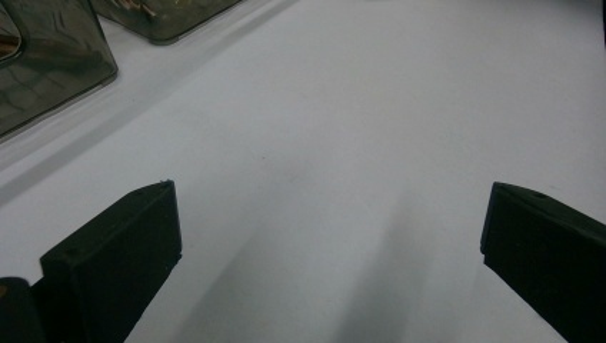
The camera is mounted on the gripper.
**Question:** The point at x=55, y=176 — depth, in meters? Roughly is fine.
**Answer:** 0.13 m

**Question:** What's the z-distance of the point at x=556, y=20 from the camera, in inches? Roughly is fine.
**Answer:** 11 in

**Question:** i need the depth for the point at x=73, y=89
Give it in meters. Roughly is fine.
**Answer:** 0.15 m

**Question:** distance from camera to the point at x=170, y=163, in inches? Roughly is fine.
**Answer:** 6 in

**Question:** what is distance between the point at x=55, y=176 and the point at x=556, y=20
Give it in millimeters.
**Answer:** 396 mm

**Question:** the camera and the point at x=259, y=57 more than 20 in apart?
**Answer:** nope

